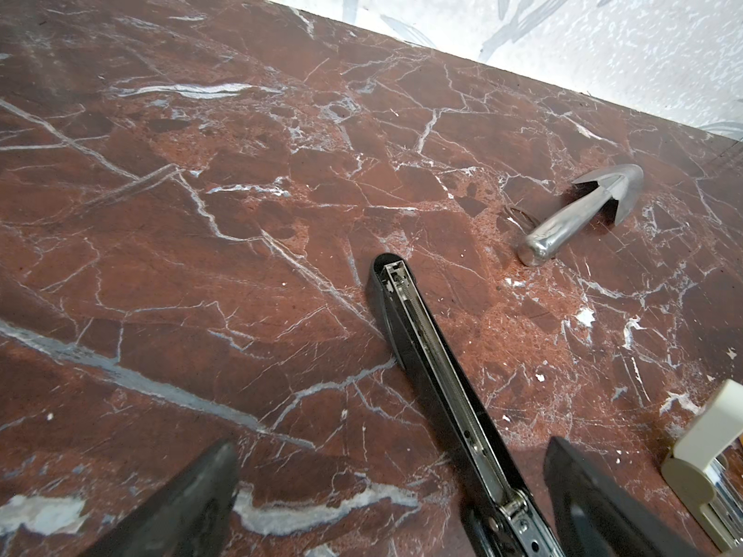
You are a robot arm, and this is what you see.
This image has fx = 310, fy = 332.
If the metal trowel seen at x=582, y=212 were knocked directly away from the stapler seen at x=432, y=356, would it slide toward the right or left edge of the picture?

right

Should a planner that only sees the right half of the picture be able to grasp the metal trowel seen at x=582, y=212?

yes

If someone wrongly assumed the metal trowel seen at x=582, y=212 and the stapler seen at x=432, y=356 were equally far from the camera, would they overestimate or underestimate how big the stapler seen at x=432, y=356 is compared with the metal trowel seen at x=582, y=212?

overestimate

